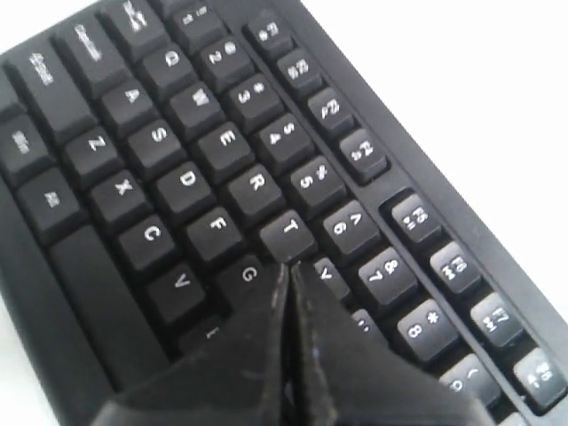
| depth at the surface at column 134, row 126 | 15 centimeters. |
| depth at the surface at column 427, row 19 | 19 centimeters. |
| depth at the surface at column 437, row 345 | 13 centimeters. |
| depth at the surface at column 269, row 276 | 10 centimeters. |
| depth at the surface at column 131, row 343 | 13 centimeters. |
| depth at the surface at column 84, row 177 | 15 centimeters. |
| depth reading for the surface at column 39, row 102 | 15 centimeters. |
